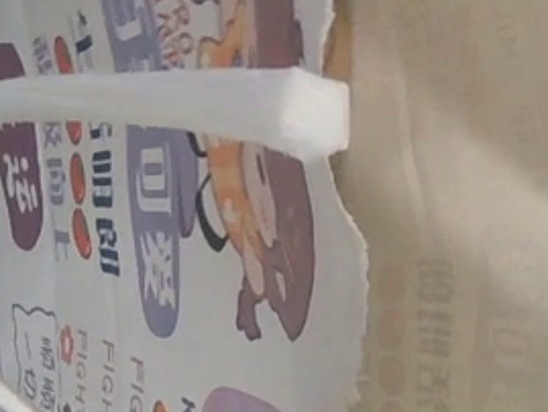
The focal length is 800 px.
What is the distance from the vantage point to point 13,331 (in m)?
0.281

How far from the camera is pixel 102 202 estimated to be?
181 millimetres

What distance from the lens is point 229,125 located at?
0.087 meters

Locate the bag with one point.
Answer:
[139,153]

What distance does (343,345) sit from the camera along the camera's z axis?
84mm

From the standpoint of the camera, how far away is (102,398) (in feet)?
0.645

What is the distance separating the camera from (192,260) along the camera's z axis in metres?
0.144

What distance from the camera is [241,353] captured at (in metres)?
0.130

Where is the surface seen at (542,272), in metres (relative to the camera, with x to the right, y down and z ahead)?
(0.075, 0.018, 0.221)

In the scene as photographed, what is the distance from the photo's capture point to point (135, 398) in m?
0.176
